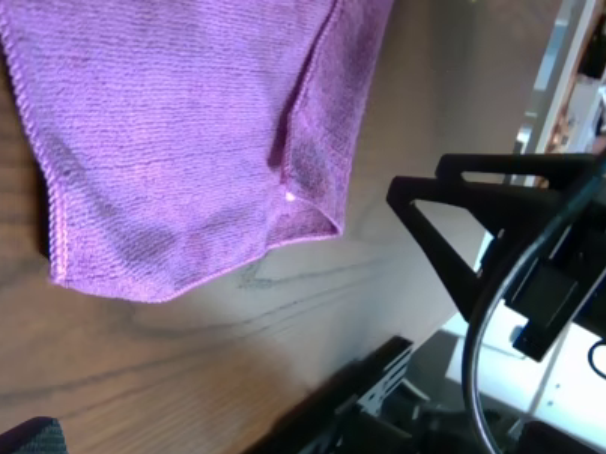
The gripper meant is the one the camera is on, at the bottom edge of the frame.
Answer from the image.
Prompt: How far are the fingers' ends from the purple cloth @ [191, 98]? Use centimeters.
Response: 16.1

